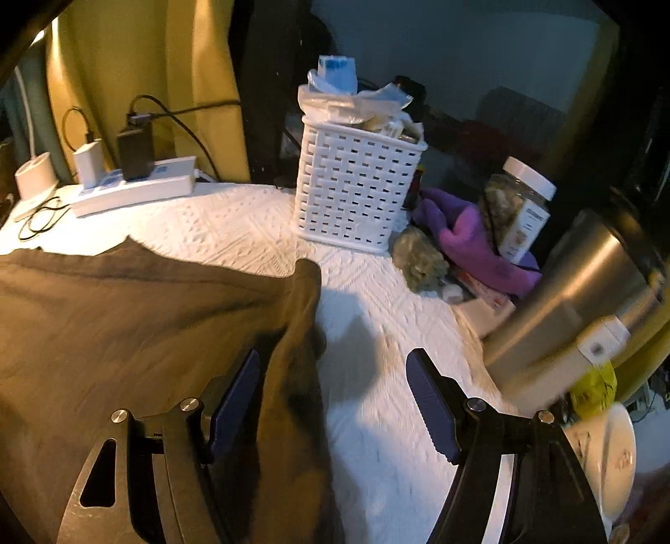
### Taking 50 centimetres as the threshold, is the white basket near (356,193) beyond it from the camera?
no

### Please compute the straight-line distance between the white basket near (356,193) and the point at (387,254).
7.4 centimetres

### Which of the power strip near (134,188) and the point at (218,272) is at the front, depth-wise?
the point at (218,272)

